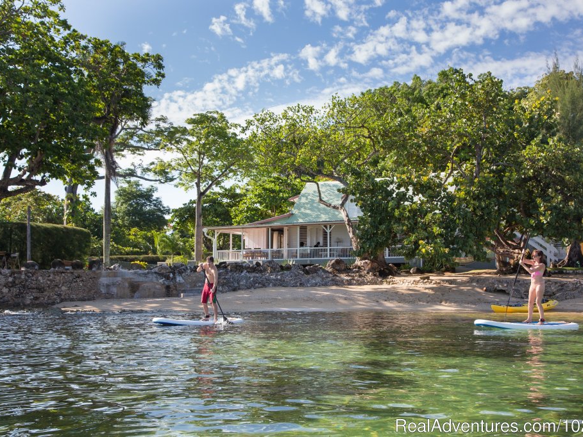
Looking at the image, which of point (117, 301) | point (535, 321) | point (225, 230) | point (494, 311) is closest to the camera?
point (535, 321)

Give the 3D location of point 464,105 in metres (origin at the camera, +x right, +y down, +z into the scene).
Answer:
(8.14, -5.32, 26.44)

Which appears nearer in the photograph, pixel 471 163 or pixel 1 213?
pixel 471 163

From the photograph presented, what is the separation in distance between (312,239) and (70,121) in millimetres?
22445

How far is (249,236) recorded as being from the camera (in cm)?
4616

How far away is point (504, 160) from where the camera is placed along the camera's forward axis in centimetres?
2731

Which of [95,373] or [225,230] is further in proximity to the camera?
[225,230]

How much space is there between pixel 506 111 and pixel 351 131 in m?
8.26

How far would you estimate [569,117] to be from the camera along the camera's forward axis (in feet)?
116

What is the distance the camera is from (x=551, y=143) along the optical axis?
2520 cm

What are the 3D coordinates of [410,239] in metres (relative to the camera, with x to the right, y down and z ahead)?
(5.28, 0.93, 25.07)

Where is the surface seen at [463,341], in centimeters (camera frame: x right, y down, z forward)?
(371, 265, 1214)

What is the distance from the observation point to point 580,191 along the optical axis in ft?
84.6

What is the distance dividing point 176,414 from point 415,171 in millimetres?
24276

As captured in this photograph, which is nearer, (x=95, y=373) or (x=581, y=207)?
(x=95, y=373)

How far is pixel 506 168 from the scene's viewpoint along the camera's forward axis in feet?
88.4

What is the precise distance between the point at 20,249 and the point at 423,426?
27.1 meters

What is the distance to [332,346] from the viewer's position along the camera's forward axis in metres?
11.4

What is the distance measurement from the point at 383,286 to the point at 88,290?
44.4ft

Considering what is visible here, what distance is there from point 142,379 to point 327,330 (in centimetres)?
716

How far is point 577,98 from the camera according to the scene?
117 feet

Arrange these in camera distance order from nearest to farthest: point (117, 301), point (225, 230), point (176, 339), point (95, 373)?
point (95, 373) → point (176, 339) → point (117, 301) → point (225, 230)

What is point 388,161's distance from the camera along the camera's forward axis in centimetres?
2800
